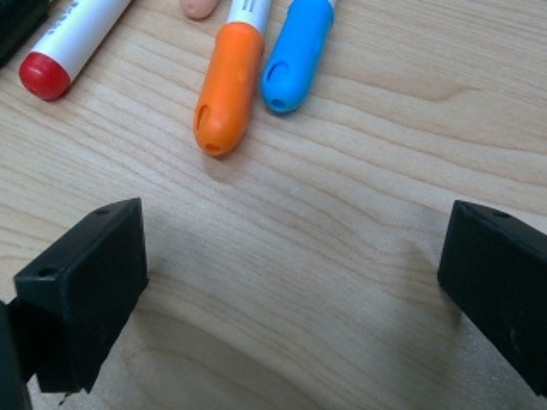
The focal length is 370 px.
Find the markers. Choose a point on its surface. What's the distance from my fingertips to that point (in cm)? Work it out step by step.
Where the fingertips would meet: at (285, 226), depth ≈ 11.2 cm
Markers: at (226, 81), depth ≈ 11.4 cm
Ahead = object depth − fingertip depth = 11.4 − 11.2 = 0.2 cm
Right of the fingertips ≈ -1.8 cm
Down from the fingertips ≈ -4.4 cm
Straight-line distance = √(ahead² + right² + down²) = √(0.2² + (-1.8)² + (-4.4)²) = 4.8 cm
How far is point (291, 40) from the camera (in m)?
0.123
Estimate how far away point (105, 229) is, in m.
0.073
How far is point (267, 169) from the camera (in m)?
0.118
